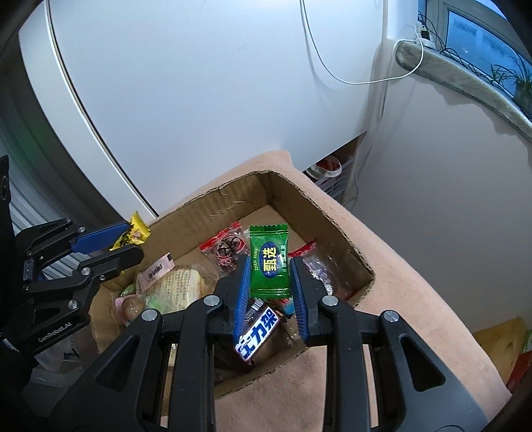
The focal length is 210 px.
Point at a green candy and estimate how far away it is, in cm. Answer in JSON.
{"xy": [270, 282], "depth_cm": 11.6}
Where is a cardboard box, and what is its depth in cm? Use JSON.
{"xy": [263, 197], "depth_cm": 25.4}
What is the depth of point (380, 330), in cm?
6.0
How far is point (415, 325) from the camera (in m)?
0.156
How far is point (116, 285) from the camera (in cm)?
19.5
